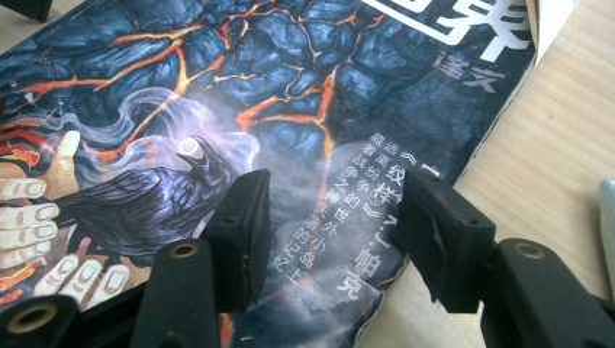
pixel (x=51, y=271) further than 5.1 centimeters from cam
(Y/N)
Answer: Y
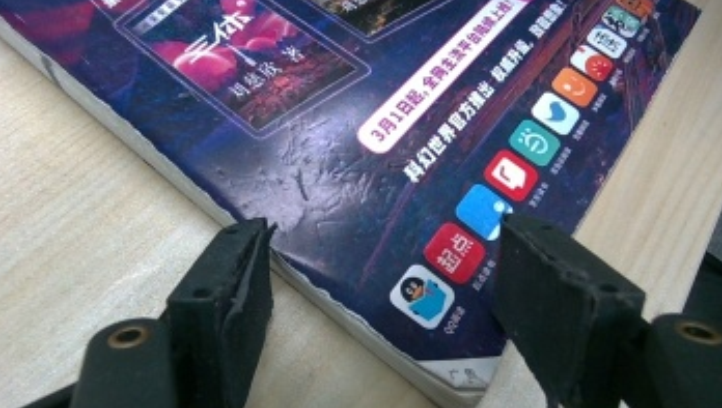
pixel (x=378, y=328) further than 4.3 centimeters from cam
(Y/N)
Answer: Y
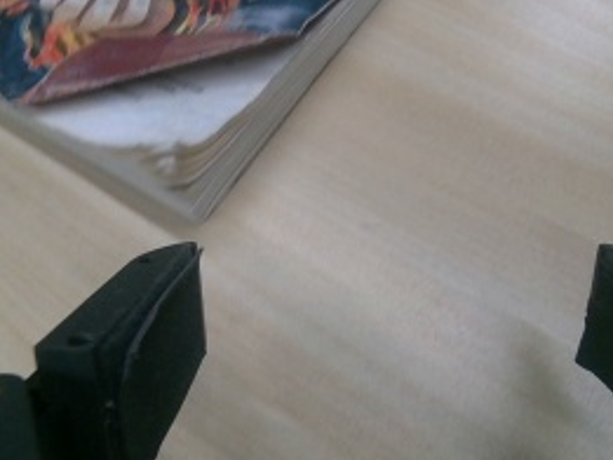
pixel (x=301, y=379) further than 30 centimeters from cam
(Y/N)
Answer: N
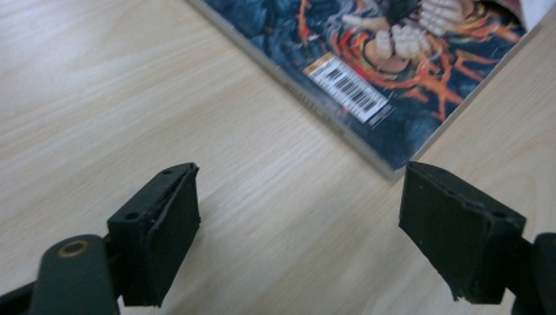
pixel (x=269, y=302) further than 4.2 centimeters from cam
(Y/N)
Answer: Y
